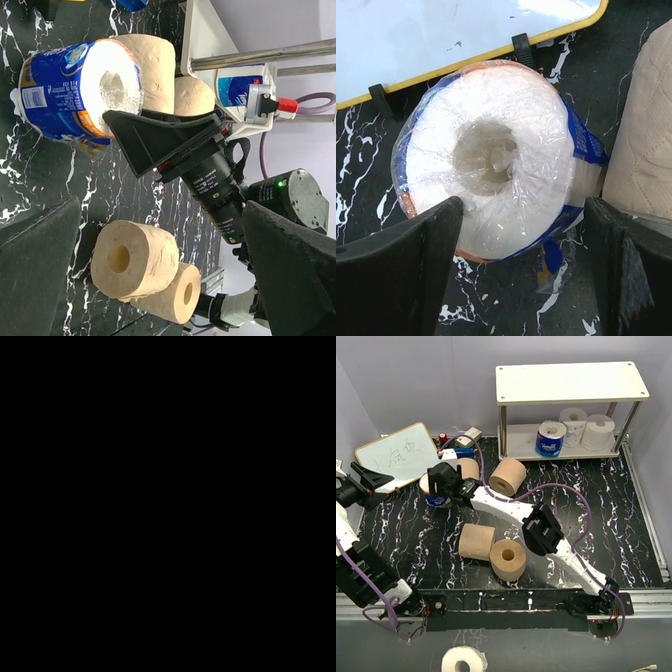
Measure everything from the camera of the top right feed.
Q1. how far forward along the gripper's axis is the wrapped roll at (x=541, y=147) relative to the finger tips
In cm, please. Just the number.
A1. 1.0

Q2. Where is the wrapped roll at (x=541, y=147) left-right relative to the gripper fingers, and how far, in cm?
A2. 1.0 to the right

